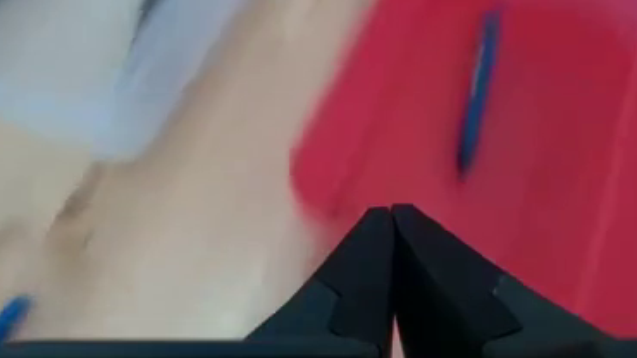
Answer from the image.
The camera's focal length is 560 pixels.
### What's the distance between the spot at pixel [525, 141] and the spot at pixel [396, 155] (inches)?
2.3 inches

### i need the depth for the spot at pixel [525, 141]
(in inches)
9.7 inches

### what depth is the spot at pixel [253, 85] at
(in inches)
10.0 inches

